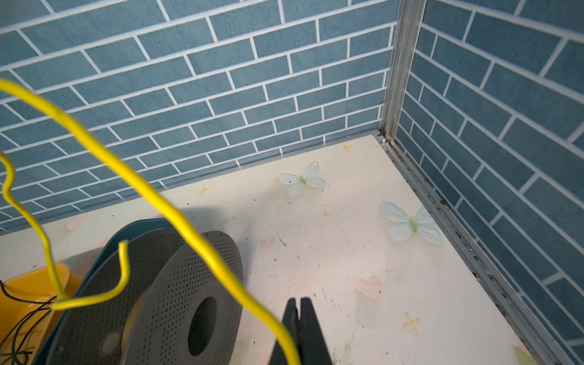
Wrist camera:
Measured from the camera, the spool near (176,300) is 0.19 metres away.
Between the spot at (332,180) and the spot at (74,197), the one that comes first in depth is the spot at (332,180).
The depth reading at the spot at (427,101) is 0.42 metres.
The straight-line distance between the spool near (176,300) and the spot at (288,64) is 0.42 metres.
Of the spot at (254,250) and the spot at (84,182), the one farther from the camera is the spot at (84,182).
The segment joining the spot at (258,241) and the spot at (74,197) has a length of 0.54 metres.
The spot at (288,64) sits 0.42 metres from the camera.
